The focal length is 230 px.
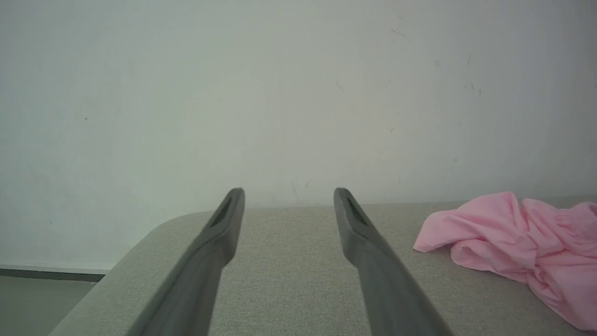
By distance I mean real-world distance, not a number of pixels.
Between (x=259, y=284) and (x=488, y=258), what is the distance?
0.272 m

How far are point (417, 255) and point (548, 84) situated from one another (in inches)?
19.63

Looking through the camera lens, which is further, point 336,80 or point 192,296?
point 336,80

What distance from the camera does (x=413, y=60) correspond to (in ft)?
1.510

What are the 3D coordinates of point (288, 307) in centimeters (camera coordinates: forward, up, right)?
(25.2, -16.2, -0.9)

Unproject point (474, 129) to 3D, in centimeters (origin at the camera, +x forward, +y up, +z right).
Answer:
(50.4, 7.4, 39.9)

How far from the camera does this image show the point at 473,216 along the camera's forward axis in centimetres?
27.4

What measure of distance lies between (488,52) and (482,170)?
10.47 inches

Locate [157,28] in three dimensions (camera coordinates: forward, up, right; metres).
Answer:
(0.479, 0.290, -0.300)

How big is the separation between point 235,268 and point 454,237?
0.291 metres

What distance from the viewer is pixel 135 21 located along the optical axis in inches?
18.78

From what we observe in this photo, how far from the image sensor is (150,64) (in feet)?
1.671

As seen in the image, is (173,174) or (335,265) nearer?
(335,265)

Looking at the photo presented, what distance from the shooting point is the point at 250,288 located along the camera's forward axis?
0.285 meters

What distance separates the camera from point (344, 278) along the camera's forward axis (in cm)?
27.9

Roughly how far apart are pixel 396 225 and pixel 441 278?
0.122 metres

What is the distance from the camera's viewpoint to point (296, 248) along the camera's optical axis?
349mm

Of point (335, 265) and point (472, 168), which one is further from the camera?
point (472, 168)

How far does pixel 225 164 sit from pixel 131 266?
0.296m

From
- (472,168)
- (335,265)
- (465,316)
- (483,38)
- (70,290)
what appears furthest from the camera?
(70,290)

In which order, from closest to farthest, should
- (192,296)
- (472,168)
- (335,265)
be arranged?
(192,296), (335,265), (472,168)

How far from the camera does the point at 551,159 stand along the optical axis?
0.514 metres

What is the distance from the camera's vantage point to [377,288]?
0.061m
